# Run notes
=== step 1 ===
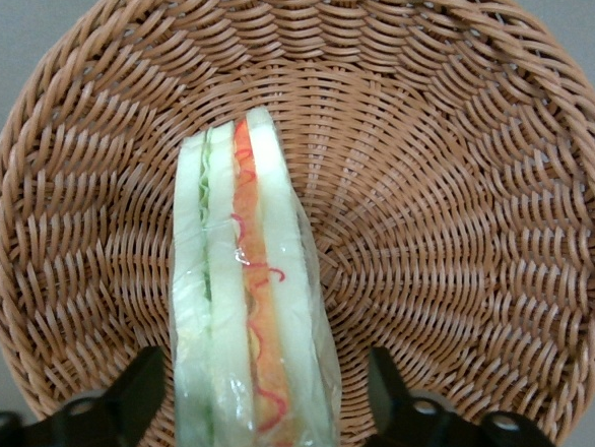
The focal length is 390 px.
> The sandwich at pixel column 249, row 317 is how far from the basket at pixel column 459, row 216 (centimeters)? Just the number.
13.6
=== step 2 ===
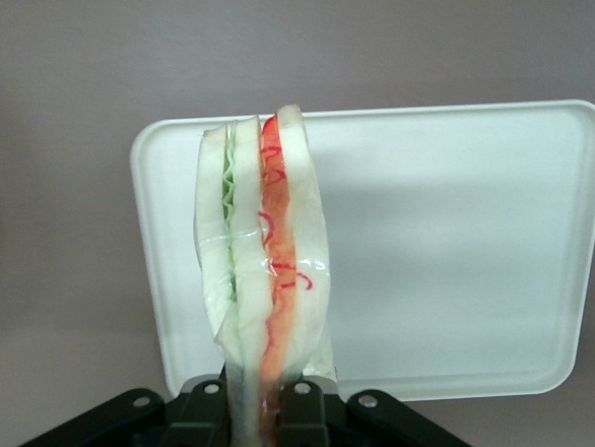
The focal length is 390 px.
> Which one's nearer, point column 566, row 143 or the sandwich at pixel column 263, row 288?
sandwich at pixel column 263, row 288
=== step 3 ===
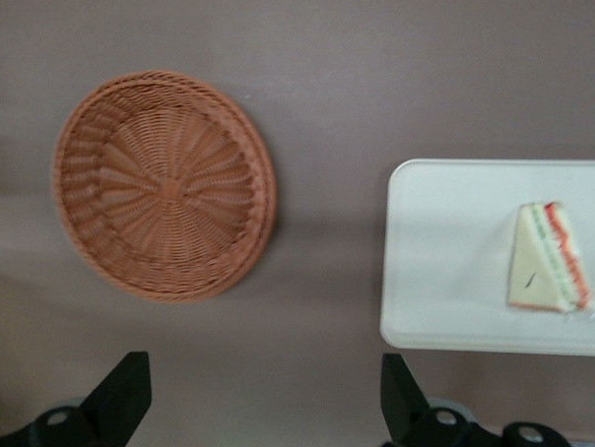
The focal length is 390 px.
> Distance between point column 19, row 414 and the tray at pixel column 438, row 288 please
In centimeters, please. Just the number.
71.4
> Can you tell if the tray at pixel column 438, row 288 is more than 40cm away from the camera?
yes
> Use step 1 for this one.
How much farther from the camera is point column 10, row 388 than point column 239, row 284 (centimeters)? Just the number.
11.4
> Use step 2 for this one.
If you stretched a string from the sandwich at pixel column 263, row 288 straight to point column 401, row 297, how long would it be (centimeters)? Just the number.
24.5
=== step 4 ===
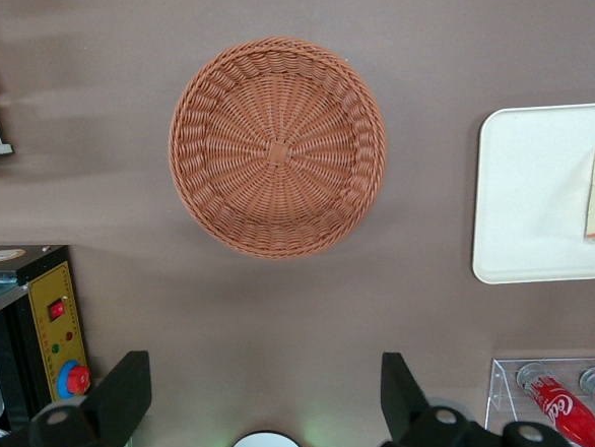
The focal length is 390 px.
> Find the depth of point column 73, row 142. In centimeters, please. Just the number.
58.9
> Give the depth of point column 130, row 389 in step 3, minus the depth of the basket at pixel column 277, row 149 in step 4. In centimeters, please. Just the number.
-43.9
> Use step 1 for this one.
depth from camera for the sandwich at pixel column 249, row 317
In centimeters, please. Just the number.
13.0
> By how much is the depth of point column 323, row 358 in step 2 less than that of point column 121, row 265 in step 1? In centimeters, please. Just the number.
9.0
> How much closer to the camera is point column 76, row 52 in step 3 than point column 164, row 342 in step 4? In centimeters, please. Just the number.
14.3
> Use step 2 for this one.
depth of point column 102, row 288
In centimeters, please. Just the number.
35.0
